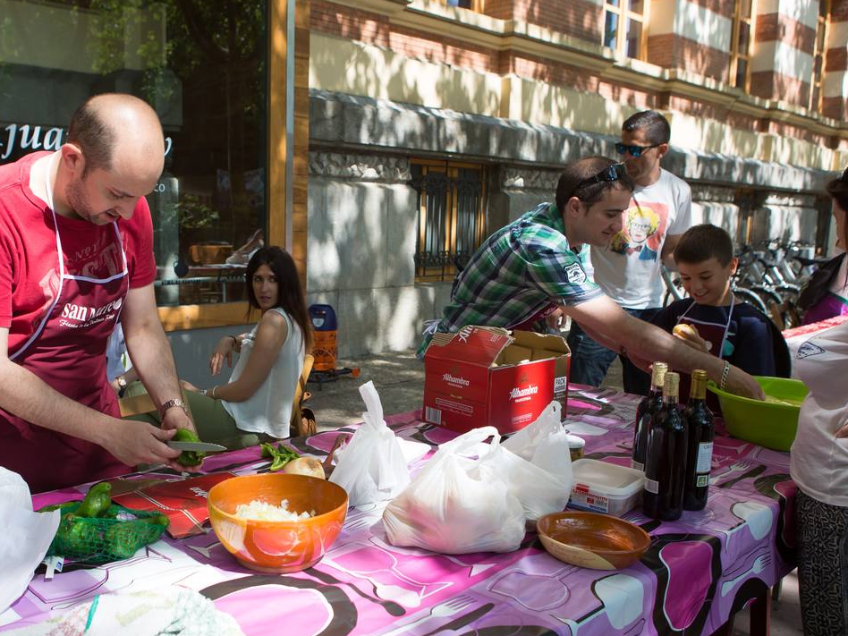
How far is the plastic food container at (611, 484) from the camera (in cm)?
187.2
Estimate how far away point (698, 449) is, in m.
1.830
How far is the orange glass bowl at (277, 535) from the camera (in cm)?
148.3
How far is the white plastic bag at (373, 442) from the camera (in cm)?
186.1
